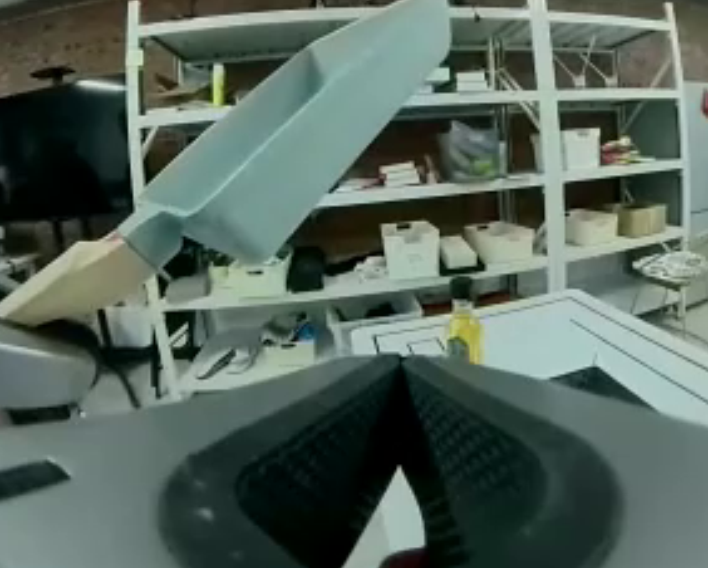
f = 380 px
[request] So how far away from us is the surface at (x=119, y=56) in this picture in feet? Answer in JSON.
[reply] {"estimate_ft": 6.8}
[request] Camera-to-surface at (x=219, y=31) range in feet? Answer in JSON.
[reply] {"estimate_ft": 5.0}
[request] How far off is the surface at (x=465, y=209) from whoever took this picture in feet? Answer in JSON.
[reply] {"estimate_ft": 7.9}
